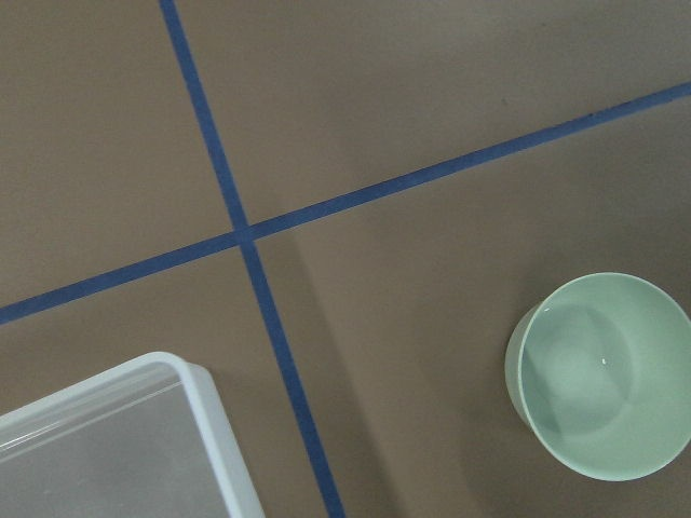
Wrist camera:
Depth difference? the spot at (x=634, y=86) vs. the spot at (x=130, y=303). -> 2.5 inches
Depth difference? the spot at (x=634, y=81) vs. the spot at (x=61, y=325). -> 2.8 inches
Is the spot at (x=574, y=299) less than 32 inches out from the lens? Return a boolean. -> true
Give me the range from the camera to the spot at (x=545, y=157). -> 14.1 inches
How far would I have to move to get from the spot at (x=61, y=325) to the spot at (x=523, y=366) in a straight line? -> 11.5 inches
